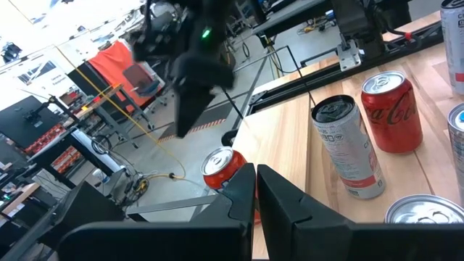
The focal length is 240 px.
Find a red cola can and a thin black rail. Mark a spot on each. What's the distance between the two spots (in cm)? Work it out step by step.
Red cola can: pixel (392, 112), depth: about 33.0 cm
Thin black rail: pixel (290, 90), depth: about 72.2 cm
Difference across the image: about 11.5 cm
Depth difference = 72.2 - 33.0 = 39.2 cm
Distance = sqrt(difference across the image^2 + depth difference^2) = sqrt(11.5^2 + 39.2^2) = 40.9 cm
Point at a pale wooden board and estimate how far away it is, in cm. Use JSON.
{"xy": [279, 138], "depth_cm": 51.3}
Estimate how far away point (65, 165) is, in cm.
407.5
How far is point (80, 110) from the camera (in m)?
3.79
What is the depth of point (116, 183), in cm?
323.5
